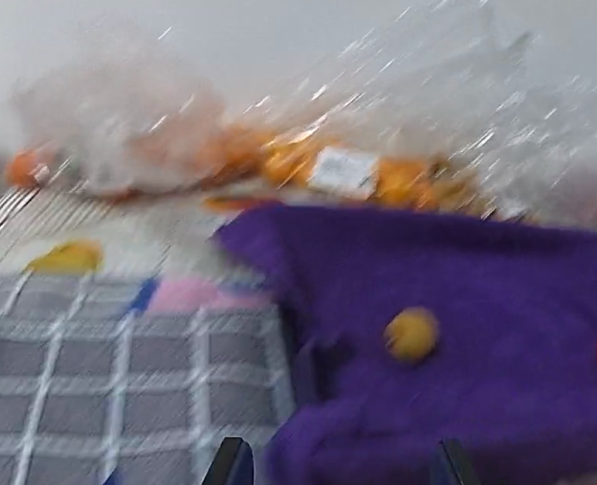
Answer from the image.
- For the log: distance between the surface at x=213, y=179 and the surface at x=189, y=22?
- Around 17.7 cm
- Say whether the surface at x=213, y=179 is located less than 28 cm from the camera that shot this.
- No
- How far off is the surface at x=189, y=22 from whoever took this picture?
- Around 44.6 cm
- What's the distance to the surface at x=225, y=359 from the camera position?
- Around 23.8 cm
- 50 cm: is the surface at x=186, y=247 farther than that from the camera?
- No
